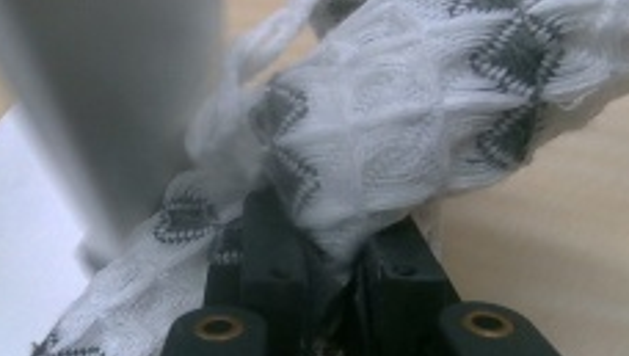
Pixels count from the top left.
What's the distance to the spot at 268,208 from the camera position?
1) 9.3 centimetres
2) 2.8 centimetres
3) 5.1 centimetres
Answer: 1
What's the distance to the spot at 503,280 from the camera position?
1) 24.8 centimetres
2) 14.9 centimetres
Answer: 2
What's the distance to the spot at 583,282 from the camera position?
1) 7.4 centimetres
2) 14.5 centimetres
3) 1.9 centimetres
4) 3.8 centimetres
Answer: 2
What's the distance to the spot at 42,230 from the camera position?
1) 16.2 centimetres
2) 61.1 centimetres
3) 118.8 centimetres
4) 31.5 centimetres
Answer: 1
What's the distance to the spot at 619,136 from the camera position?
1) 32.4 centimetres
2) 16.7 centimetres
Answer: 2
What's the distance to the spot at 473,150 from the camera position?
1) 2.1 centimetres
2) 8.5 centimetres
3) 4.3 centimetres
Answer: 2
